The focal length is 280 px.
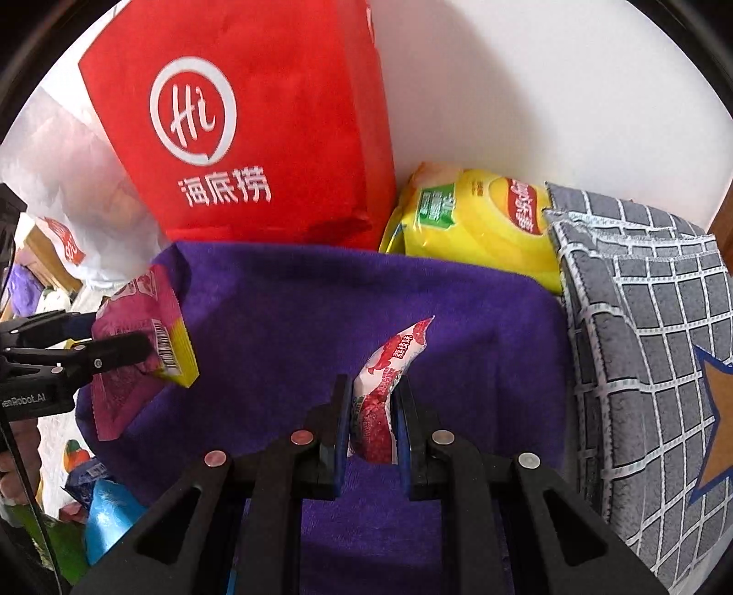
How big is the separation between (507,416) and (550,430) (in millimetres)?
29

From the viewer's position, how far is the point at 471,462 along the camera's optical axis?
67mm

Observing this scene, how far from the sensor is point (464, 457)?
69mm

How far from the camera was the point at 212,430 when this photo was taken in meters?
0.156

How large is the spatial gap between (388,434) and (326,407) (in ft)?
0.084

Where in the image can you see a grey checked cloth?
(642, 321)

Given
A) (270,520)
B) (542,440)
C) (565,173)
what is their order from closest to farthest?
(270,520)
(542,440)
(565,173)

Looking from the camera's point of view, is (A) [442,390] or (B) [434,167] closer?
(A) [442,390]

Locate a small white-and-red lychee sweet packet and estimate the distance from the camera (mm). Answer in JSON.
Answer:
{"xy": [390, 371], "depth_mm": 112}

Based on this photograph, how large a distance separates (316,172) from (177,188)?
0.135 m

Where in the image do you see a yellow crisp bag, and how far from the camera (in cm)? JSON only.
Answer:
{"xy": [477, 224], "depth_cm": 18.8}

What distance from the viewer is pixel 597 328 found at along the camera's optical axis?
112 millimetres

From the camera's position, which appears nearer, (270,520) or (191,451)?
(270,520)

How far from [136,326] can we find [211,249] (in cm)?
11.0

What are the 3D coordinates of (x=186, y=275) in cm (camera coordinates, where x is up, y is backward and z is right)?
(3.6, -23.5, -18.4)

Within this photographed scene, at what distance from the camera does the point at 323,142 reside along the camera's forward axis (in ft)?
0.433

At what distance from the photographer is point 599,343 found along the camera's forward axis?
0.358ft

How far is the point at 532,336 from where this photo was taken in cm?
14.7

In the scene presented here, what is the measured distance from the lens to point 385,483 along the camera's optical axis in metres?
0.131

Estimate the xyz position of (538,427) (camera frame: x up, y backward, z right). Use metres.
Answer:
(-0.059, -0.116, 0.084)

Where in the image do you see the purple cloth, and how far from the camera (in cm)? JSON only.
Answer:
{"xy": [298, 311], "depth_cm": 20.2}
